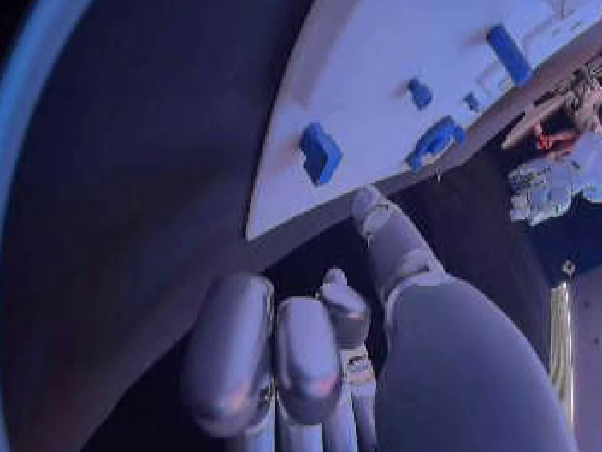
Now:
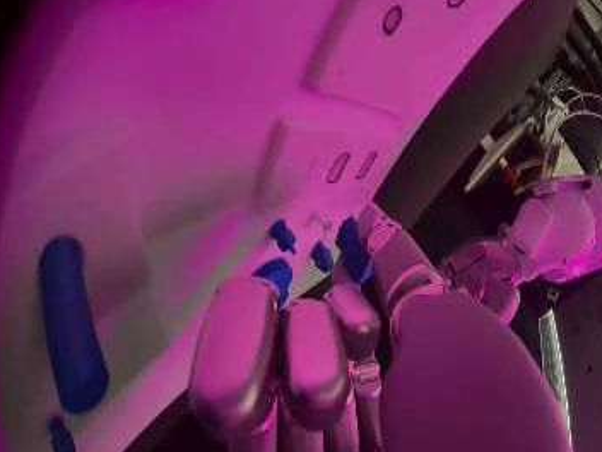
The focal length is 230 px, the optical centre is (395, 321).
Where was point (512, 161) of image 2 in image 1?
[547, 131]
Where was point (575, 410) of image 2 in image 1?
[579, 377]
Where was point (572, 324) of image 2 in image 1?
[584, 298]
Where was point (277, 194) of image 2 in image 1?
[491, 77]
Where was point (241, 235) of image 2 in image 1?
[469, 87]
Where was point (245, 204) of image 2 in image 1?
[483, 73]
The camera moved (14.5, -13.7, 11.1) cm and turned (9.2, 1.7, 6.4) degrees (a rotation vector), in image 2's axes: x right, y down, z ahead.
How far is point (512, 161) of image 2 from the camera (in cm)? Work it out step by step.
In image 1: (547, 131)
Lens distortion: too large to triangulate
Depth by eye ≈ 165.0 cm
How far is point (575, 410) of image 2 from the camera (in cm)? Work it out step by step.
In image 1: (579, 377)
Lens distortion: too large to triangulate
Depth by eye ≈ 156.8 cm
